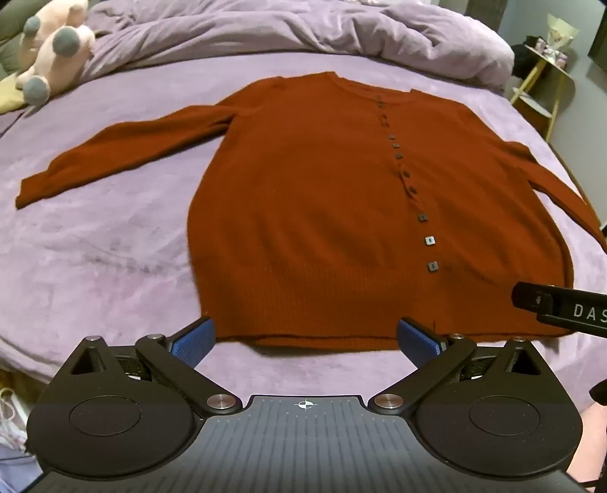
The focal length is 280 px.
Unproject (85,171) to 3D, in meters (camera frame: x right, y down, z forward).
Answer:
(-0.310, -0.113, 0.303)

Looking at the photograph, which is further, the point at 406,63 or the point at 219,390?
the point at 406,63

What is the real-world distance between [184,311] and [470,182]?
1.248 ft

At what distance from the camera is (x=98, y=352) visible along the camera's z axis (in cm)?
7.1

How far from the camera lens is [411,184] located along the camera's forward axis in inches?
12.11

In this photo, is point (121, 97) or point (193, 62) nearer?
point (121, 97)

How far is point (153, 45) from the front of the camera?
0.533m

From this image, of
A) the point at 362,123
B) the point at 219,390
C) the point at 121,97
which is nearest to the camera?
the point at 219,390

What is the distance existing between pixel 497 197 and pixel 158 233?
0.429m

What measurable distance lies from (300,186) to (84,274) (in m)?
0.253

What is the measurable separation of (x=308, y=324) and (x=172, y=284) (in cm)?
12.8

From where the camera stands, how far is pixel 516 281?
24.1cm

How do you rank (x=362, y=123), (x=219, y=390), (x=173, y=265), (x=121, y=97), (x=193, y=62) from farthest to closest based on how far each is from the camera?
(x=193, y=62)
(x=121, y=97)
(x=362, y=123)
(x=173, y=265)
(x=219, y=390)

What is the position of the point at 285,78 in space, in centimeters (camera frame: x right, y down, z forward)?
(-3.2, -32.8, 46.5)

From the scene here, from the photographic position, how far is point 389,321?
0.226 metres

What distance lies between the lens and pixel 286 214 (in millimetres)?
267

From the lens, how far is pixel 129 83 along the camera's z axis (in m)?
0.503

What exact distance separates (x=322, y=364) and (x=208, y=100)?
46.4 cm

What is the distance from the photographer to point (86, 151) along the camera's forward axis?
32.2cm

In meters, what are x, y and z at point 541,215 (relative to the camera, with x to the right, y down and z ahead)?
(0.346, -0.051, 0.297)

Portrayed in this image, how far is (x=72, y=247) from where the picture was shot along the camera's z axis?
24.7cm

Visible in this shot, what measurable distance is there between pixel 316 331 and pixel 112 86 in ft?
2.466

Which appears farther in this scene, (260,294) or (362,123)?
(362,123)
